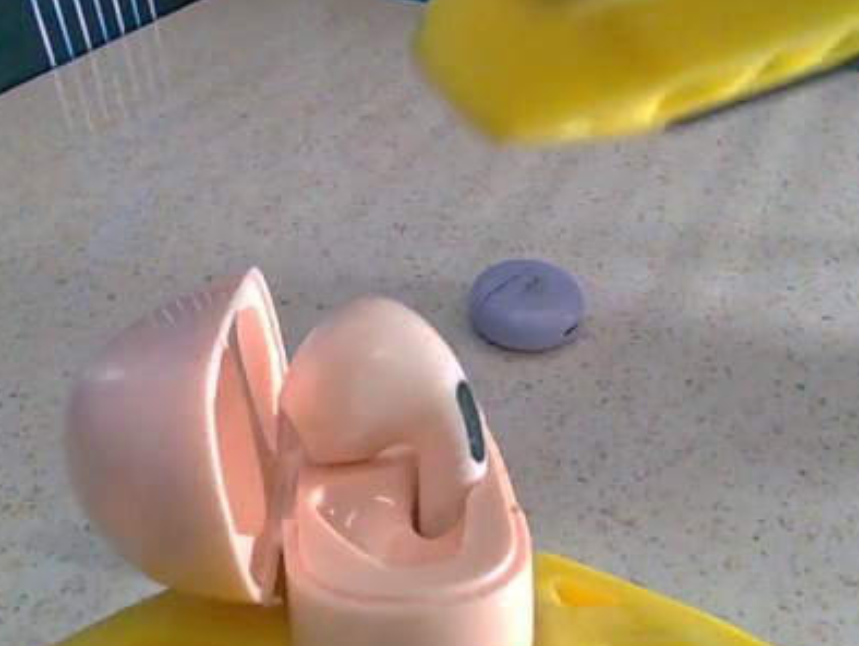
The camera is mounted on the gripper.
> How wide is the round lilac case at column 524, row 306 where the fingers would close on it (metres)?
~0.049 metres
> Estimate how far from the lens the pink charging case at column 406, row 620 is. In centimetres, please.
~5.9 centimetres
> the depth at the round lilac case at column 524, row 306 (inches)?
~14.2 inches
